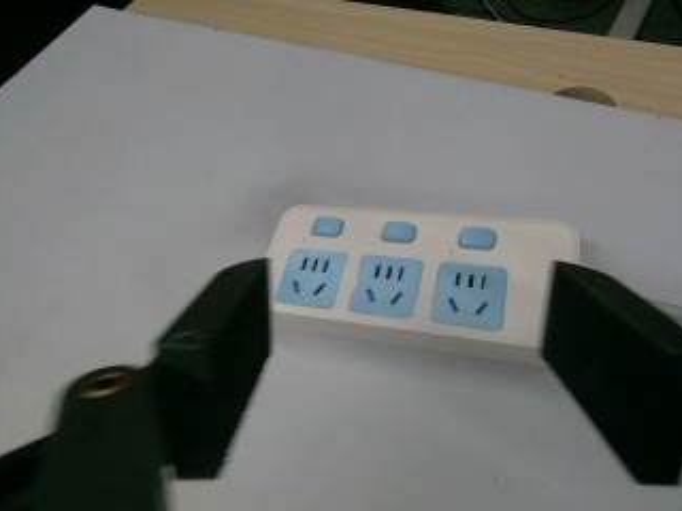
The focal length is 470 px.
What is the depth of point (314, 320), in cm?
24.4
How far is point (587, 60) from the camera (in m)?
0.35
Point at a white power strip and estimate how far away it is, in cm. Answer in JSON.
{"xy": [401, 277], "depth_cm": 23.8}
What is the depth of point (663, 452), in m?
0.07
